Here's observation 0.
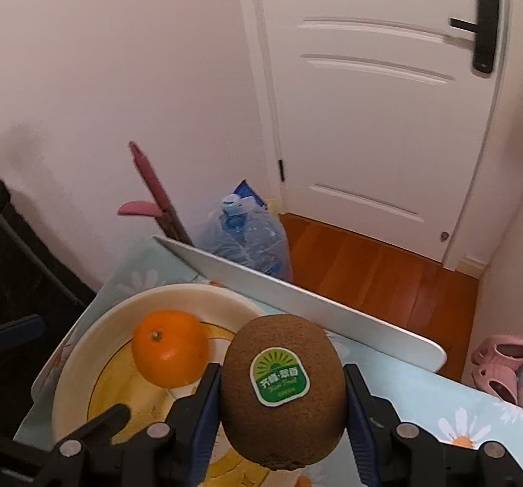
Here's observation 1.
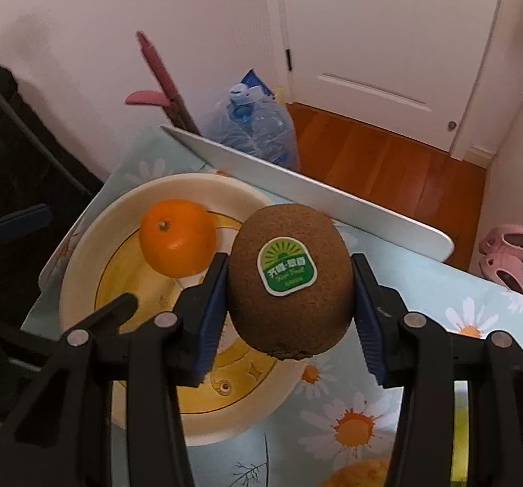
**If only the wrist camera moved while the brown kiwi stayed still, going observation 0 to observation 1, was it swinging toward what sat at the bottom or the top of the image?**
The bottom

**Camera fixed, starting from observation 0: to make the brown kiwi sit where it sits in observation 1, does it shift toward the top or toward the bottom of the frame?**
Toward the top

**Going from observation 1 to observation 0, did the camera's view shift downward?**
No

